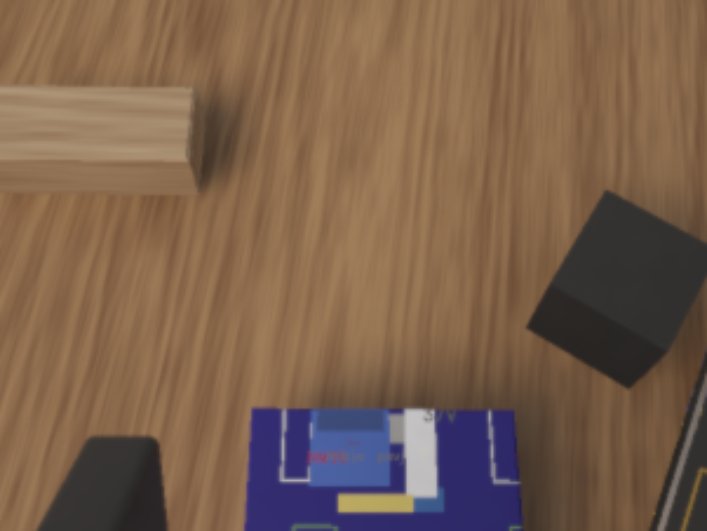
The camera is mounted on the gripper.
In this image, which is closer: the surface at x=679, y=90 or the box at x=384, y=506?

box at x=384, y=506

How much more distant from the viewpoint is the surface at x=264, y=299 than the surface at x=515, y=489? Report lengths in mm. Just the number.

56

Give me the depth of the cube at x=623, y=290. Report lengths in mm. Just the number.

255

